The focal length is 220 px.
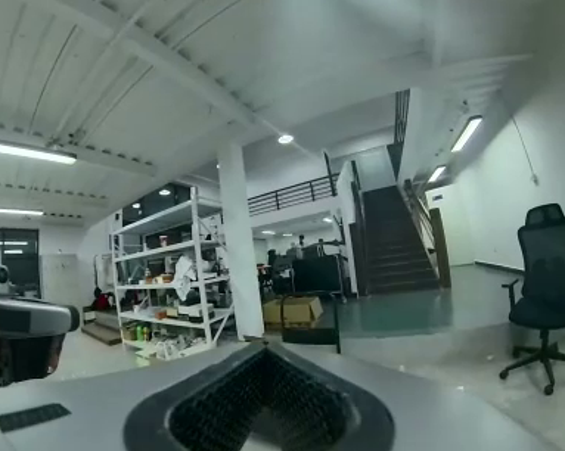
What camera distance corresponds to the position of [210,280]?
2.200 meters

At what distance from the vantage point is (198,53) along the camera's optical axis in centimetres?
154.0

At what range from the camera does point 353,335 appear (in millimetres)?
2039

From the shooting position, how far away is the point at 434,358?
1612 millimetres

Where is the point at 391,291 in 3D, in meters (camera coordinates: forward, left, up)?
(3.562, -1.885, -1.111)

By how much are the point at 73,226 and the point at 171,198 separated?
2.955 metres

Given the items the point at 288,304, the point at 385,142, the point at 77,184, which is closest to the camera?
the point at 288,304

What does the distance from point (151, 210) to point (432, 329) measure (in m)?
7.008

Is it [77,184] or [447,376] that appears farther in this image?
[77,184]

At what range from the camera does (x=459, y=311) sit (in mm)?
1981

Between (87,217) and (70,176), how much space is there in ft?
8.005

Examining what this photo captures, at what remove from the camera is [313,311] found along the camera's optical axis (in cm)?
243.2

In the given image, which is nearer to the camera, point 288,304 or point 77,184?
point 288,304

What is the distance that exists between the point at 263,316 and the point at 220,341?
614mm

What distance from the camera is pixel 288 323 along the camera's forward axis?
2458mm

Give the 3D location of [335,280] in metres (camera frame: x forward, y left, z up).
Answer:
(3.465, -0.853, -0.879)

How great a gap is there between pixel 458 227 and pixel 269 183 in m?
6.622

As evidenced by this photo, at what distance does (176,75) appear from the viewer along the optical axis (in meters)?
1.528

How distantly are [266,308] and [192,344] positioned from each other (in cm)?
95.8

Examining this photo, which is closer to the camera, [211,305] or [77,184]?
[211,305]

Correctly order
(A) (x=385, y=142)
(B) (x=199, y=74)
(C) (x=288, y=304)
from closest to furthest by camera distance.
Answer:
(B) (x=199, y=74) < (C) (x=288, y=304) < (A) (x=385, y=142)

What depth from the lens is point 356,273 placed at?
370.1 centimetres

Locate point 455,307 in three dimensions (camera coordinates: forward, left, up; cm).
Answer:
(213.8, -199.3, -91.4)
